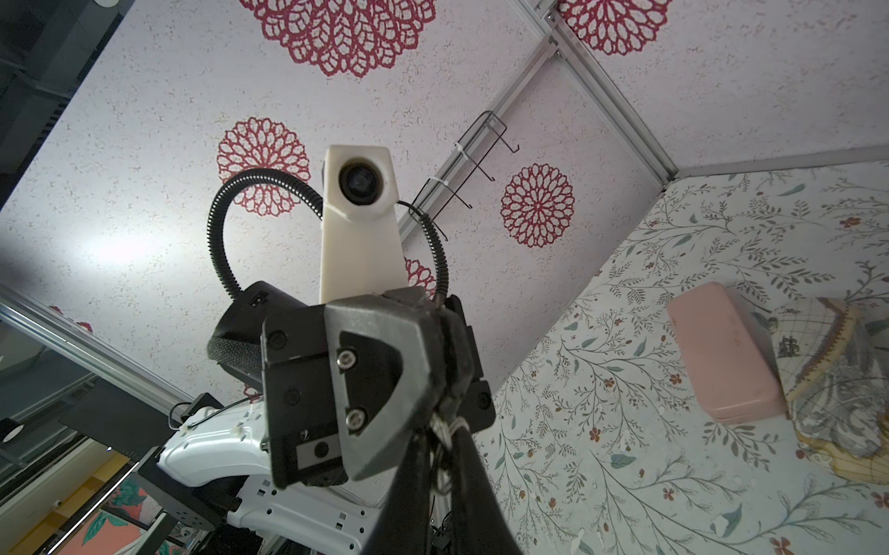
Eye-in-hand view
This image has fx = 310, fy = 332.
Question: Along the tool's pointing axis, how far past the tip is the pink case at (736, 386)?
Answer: 16.7cm ahead.

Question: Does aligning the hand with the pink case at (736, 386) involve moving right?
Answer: Yes

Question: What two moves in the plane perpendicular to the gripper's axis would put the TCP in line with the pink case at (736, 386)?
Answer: Shift 30.3cm to the right and 15.3cm down.

